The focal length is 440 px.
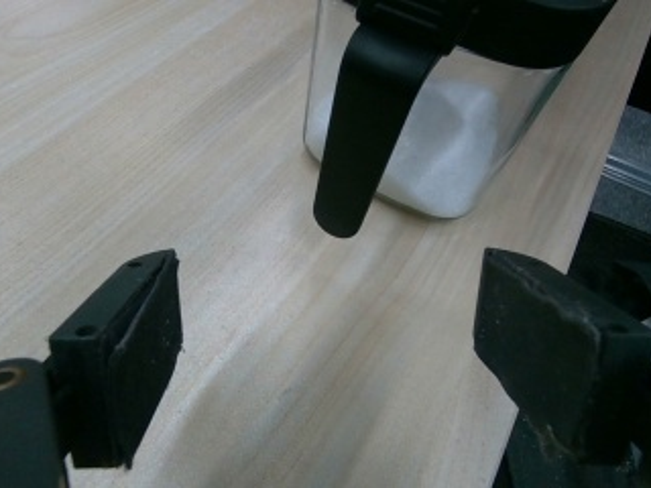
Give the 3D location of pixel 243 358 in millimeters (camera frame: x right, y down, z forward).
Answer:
(-25, 34, 129)

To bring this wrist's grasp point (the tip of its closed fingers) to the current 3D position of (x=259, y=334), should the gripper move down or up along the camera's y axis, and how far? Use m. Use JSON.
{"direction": "down", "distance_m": 0.021}

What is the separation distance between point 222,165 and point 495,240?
0.107 meters

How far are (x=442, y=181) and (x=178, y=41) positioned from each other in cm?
14.9

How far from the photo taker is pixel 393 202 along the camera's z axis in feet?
0.556

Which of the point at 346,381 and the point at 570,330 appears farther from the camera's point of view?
the point at 346,381

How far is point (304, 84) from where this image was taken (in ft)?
0.669

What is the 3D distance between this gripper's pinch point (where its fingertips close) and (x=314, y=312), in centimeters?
3.3

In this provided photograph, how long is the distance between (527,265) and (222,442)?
0.286 feet

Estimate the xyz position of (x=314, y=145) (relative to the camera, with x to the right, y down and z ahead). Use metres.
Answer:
(-0.005, -0.038, 0.171)

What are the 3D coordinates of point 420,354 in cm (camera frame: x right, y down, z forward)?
(2.9, 3.4, 13.8)

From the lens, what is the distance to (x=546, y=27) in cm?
10.4

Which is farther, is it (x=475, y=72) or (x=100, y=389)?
(x=475, y=72)

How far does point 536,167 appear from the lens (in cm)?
19.1

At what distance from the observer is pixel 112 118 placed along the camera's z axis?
0.572ft

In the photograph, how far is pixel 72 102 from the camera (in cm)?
17.6

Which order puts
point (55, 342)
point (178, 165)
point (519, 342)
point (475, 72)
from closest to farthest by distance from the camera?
point (55, 342), point (519, 342), point (475, 72), point (178, 165)

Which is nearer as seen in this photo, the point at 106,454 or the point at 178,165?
the point at 106,454

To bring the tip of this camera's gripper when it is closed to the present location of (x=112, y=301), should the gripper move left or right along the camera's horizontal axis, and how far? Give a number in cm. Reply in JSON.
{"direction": "left", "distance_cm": 3.7}

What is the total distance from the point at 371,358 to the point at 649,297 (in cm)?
25.1

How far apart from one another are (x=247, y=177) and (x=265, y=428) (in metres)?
0.091

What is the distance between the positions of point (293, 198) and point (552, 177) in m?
0.108

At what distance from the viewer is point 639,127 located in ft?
3.207

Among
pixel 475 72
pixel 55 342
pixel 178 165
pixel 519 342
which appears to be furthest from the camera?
pixel 178 165

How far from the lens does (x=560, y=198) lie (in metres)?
0.182

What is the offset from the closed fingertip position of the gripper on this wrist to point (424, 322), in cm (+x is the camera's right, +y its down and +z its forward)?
(2.9, 1.9, 3.2)

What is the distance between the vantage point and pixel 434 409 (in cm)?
13.0
